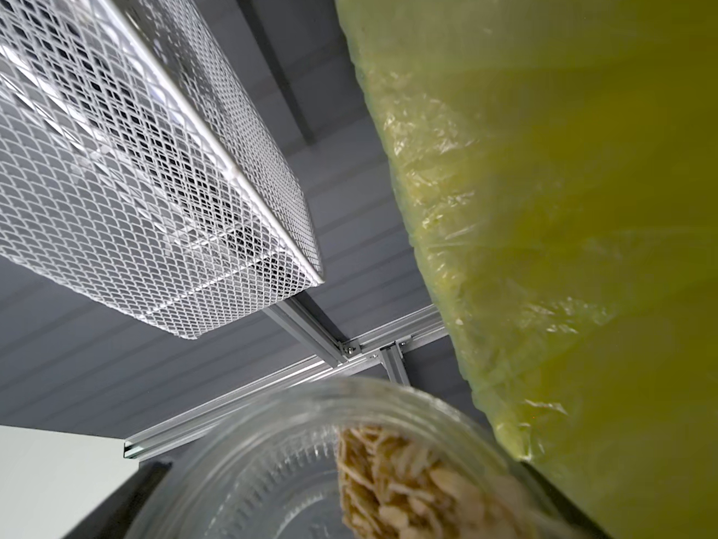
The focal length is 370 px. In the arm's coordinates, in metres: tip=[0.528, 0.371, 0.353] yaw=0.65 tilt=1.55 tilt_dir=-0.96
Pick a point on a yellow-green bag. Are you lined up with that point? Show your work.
Yellow-green bag: at (686, 329)
Spot straight below the gripper: (480, 438)
Offset right in the image ~ 0.038 m
Offset up in the image ~ -0.048 m (measured in the arm's xy plane; from this camera angle, the point appears above the landing spot)
Image right, in the arm's axes = (cos(yaw), sin(yaw)) = (cos(0.65), sin(0.65)) = (0.796, 0.605)
Image up, in the arm's axes = (-sin(yaw), cos(yaw)) = (-0.605, 0.796)
Move = offset right * image right + offset up * image up = 0.038 * (0.796, 0.605) + (-0.048) * (-0.605, 0.796) = (0.059, -0.015) m
New position = tip + move = (0.528, 0.371) + (0.059, -0.015) = (0.587, 0.356) m
Length of the move = sqrt(0.059**2 + (-0.015)**2) = 0.061 m
Lined up (within 0.02 m)? 0.061 >= 0.02, so no
